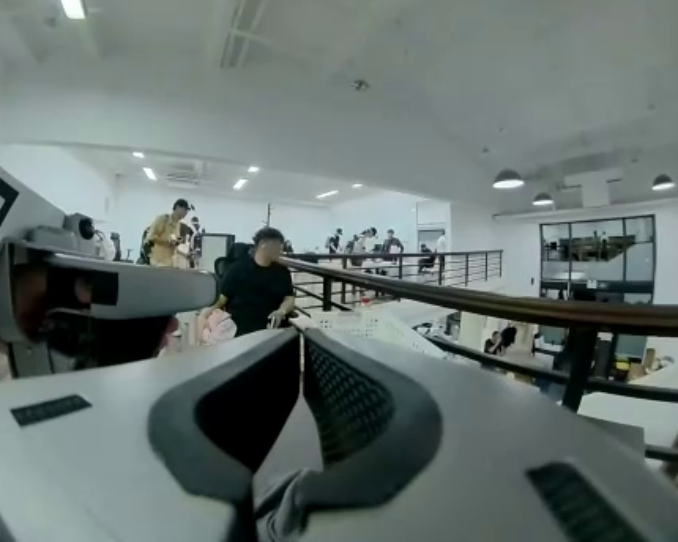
**How far is pixel (409, 164) from me, looking through this camera? Measure in feet.**
roughly 12.3 feet

**i need the depth for pixel (253, 81)
Measure in feet.**
roughly 7.2 feet

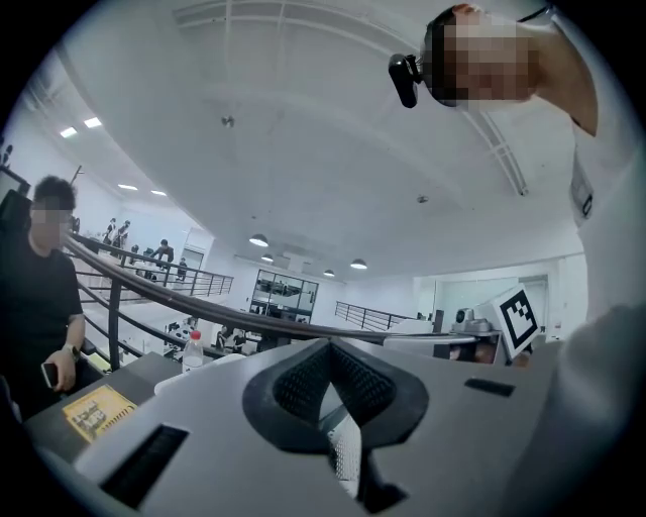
**How far is pixel (187, 224) from me, looking through this camera? Measure in feet.**
roughly 12.8 feet

**i need the depth for pixel (358, 284)
Measure in feet.**
roughly 21.6 feet

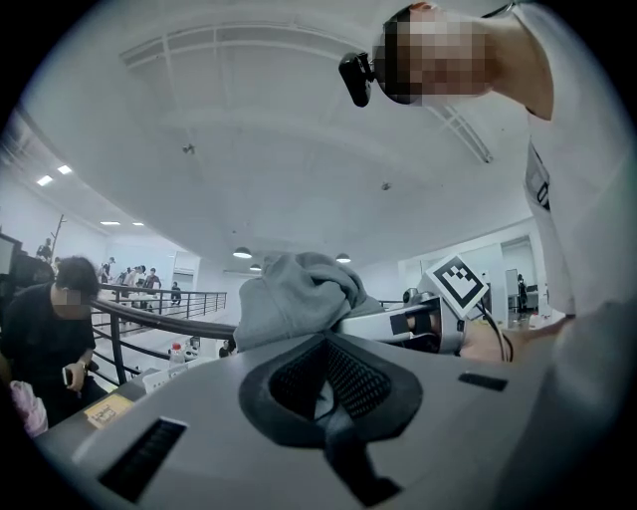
**How far is pixel (214, 349) from me, looking through this camera? Measure in feet.**
roughly 16.8 feet

**i need the depth for pixel (413, 215)
Measure in feet.**
roughly 10.8 feet

